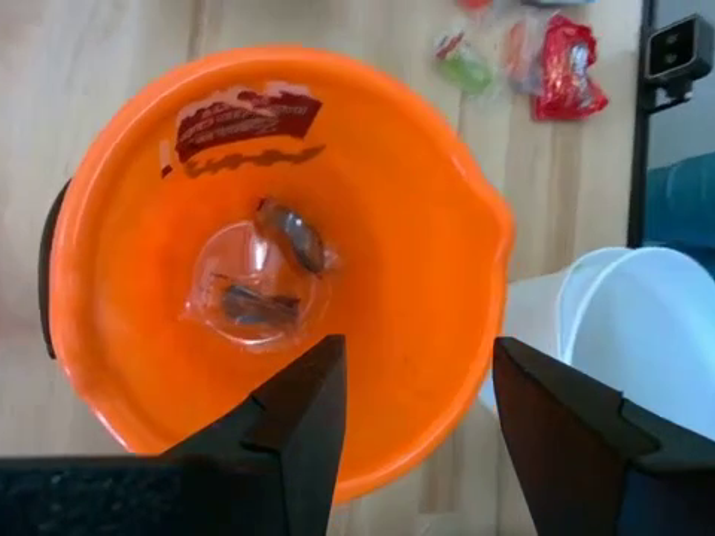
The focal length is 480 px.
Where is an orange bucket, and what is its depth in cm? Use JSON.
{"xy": [404, 224], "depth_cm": 25.0}
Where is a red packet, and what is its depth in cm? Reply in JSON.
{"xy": [569, 72], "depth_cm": 38.7}
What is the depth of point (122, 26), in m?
0.271
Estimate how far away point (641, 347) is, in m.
0.353
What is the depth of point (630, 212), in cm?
43.5
